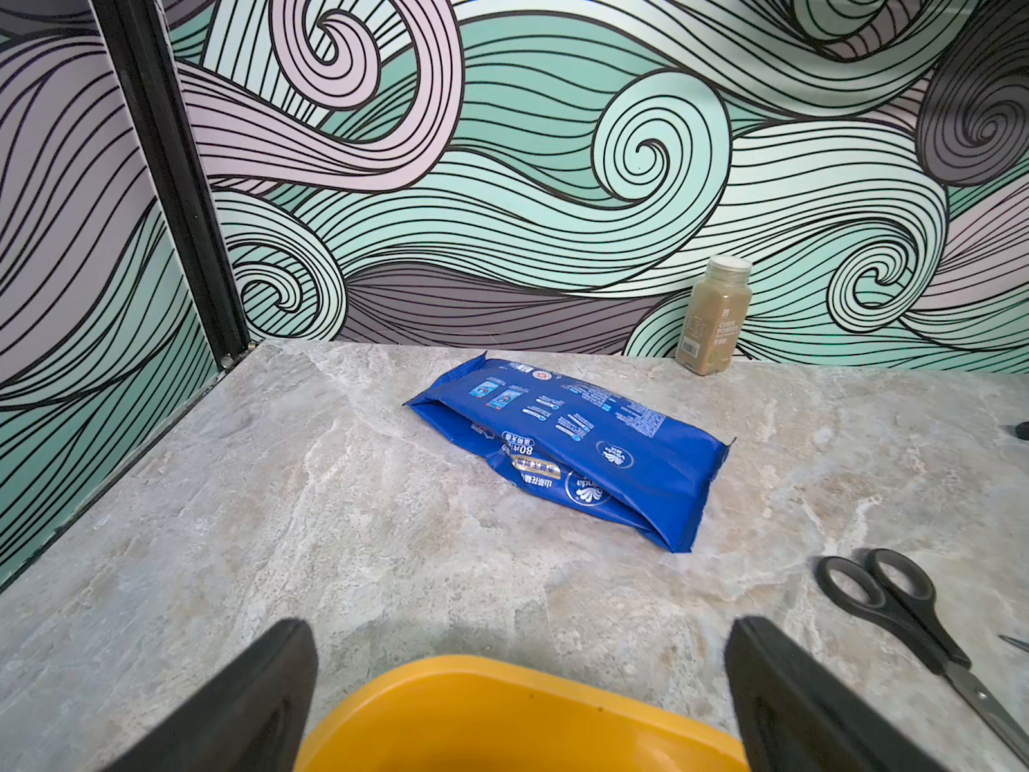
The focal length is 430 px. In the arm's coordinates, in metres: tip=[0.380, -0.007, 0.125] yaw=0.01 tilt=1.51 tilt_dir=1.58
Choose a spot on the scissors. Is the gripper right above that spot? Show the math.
Scissors: pixel (899, 606)
Spot straight below the gripper: below the image
Offset right in the image ≈ 0.215 m
Offset up in the image ≈ 0.094 m
Image right, in the arm's axes = (cos(yaw), sin(yaw)) = (cos(0.01), sin(0.01)) = (1.000, 0.010)
Image up, in the arm's axes = (-sin(yaw), cos(yaw)) = (-0.010, 1.000)
Move = offset right × image right + offset up × image up = 0.215 × (1.000, 0.010) + 0.094 × (-0.010, 1.000) = (0.214, 0.096) m
New position = tip + move = (0.380, -0.007) + (0.214, 0.096) = (0.594, 0.089) m
Distance to move = √(0.214² + 0.096²) = 0.235 m
Lined up (within 0.02 m)? 0.235 ≥ 0.02, so no
